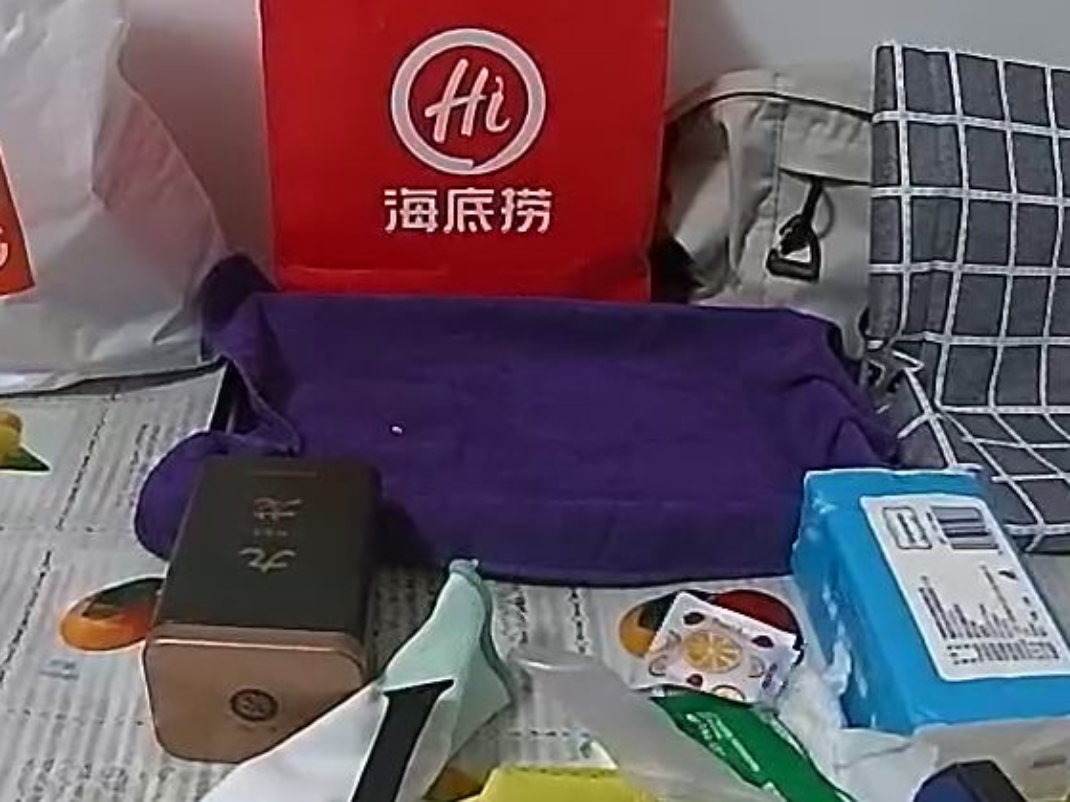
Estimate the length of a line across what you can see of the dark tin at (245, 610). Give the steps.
Actual size ~ 8.0 cm
Edges: (155, 604), (369, 619)
Apparent size = sqrt((369 - 155)**2 + (619 - 604)**2) = 215 px
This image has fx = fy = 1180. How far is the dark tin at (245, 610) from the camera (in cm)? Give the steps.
Depth = focal length * actual size / apparent size = 1180 * 8.0 / 215 = 43.9 cm
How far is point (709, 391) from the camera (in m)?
0.663
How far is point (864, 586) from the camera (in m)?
0.444
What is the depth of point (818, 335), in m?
0.644
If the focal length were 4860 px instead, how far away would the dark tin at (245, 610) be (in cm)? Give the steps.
Depth = focal length * actual size / apparent size = 4860 * 8.0 / 215 = 180.8 cm
